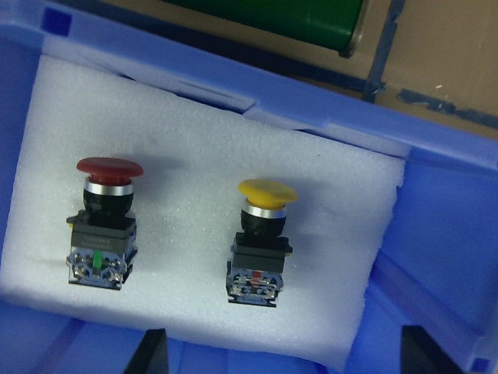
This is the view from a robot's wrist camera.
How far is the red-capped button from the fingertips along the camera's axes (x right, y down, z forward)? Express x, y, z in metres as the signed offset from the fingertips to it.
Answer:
(-0.098, -0.074, 0.067)
